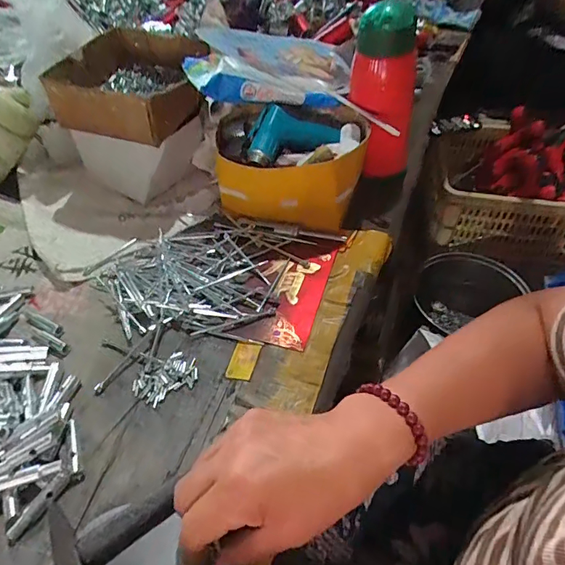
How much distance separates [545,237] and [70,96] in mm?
1233

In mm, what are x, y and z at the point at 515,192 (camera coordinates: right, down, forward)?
(696, -269, 1287)

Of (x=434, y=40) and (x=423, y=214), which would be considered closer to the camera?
(x=434, y=40)

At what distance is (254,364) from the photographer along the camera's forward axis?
1.344ft

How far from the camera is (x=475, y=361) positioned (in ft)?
1.10

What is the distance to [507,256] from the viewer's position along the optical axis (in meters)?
1.33

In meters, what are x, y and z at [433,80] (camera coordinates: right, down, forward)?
(0.322, -0.430, 0.918)

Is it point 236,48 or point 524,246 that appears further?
point 524,246

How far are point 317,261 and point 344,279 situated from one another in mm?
39

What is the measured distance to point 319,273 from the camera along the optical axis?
0.49 m

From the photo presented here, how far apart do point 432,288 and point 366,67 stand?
2.661 ft

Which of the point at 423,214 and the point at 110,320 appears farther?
the point at 423,214

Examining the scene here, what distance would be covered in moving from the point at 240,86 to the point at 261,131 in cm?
7.6

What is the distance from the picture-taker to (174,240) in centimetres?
53.6

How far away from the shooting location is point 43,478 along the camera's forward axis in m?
0.34

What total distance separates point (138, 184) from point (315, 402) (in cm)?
40.5

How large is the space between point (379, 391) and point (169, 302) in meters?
0.25

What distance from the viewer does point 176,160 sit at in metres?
0.78

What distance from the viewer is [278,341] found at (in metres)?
0.43

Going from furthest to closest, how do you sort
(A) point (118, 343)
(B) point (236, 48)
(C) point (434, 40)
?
(C) point (434, 40), (B) point (236, 48), (A) point (118, 343)

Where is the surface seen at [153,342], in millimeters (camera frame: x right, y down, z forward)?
(-130, 60, 434)

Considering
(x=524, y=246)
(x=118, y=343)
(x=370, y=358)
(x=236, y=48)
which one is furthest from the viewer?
(x=524, y=246)

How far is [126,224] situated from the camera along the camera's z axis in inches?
22.30
